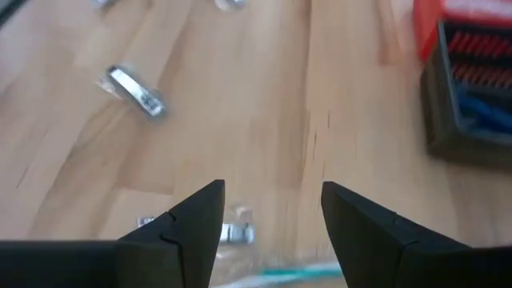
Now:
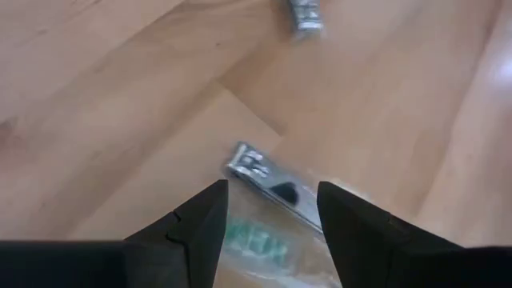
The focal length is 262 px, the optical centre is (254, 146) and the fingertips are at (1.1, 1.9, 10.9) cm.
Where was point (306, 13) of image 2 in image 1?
[150, 103]
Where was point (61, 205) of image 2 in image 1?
out of view
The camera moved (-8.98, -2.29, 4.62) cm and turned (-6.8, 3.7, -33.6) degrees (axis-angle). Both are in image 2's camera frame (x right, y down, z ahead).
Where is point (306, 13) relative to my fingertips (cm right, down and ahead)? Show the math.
In image 1: (150, 103)
Lens distortion: small
With the camera's turn undone = (150, 103) rotated by (6.8, -3.7, 33.6) degrees = (180, 11)
Shift in x = 180 - 306 = -126 px
Pixels from centre = 180 - 254 = -74 px
Depth = (focal length × move right - pixels from centre × move ahead) / shift = (262 × (-8.98) - (-74) × 4.62) / (-126) = (-2352.76 - (-341.88)) / (-126) = -2010.88 / (-126) = 16.0 cm
Right of the camera = (x - centre x) × depth / focal length = (306 - 254) × 16.0 / 262 = 3.2 cm
Down from the camera = (y - centre y) × depth / focal length = (13 - 146) × 16.0 / 262 = -8.1 cm
Offset = (right, down, depth) - fingertips = (3.2, -8.1, 16.0) - (1.1, 1.9, 10.9) = (2.1, -10.0, 5.1) cm
Is that point where the fingertips would close? no
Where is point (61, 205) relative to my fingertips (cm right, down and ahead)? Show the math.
In image 1: out of view, so can't triangulate
Depth by eye ≈ 10.1 cm
Right of the camera = (x - centre x) × depth / focal length = (61 - 254) × 10.1 / 262 = -7.4 cm
Down from the camera = (y - centre y) × depth / focal length = (205 - 146) × 10.1 / 262 = 2.3 cm
Offset = (right, down, depth) - fingertips = (-7.4, 2.3, 10.1) - (1.1, 1.9, 10.9) = (-8.5, 0.4, -0.8) cm
Is that point where the fingertips would close? no
